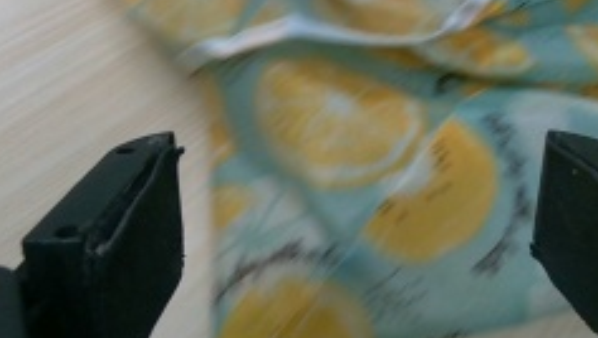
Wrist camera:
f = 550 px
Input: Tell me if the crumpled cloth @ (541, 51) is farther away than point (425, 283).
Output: Yep.
